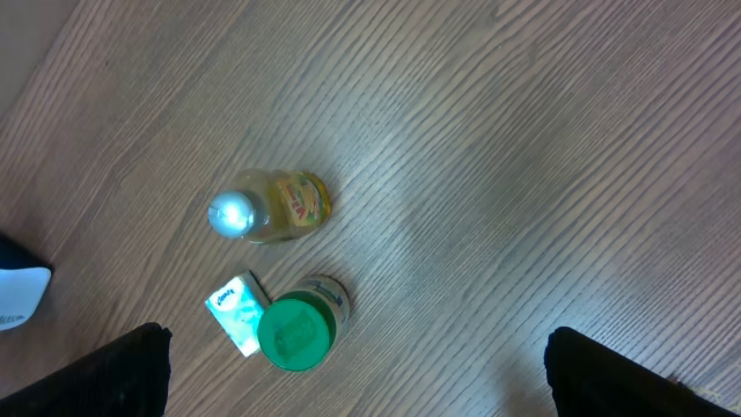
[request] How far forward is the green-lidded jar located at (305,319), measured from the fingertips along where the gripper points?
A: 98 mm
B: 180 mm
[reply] B
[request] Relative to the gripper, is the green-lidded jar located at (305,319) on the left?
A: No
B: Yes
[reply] B
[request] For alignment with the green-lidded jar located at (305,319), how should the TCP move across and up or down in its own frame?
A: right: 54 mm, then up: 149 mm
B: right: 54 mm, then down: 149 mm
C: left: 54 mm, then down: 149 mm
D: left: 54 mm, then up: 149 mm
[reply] C
